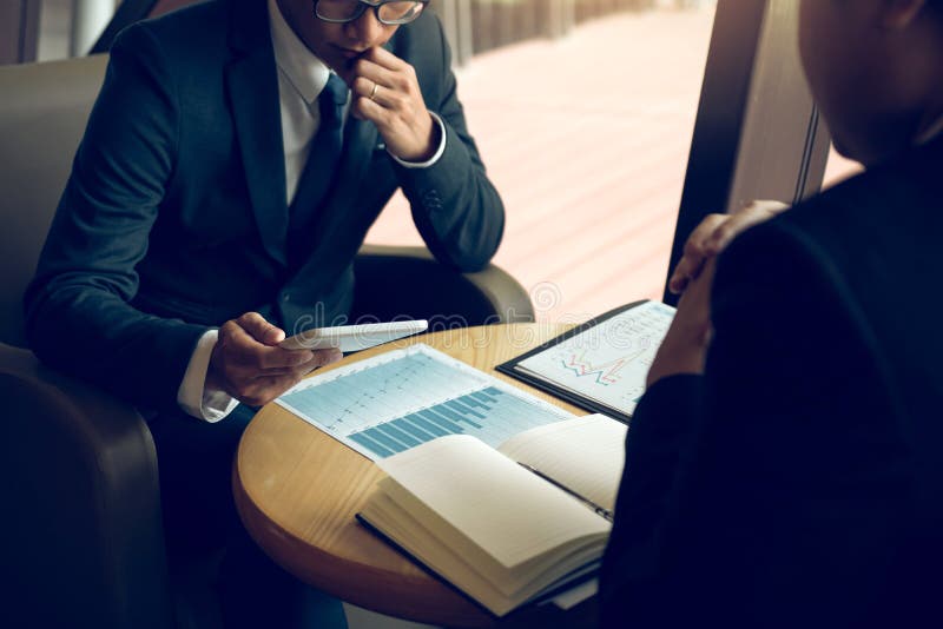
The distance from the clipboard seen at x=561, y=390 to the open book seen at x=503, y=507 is 0.30m.
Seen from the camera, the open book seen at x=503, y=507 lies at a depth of 1.14m.
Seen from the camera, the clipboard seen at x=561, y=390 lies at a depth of 1.41m.
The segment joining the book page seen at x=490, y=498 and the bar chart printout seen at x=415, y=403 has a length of 0.26m.
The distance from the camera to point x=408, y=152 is 1.61m.
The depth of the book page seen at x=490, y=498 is 1.14m.
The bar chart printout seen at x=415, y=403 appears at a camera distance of 1.39m.
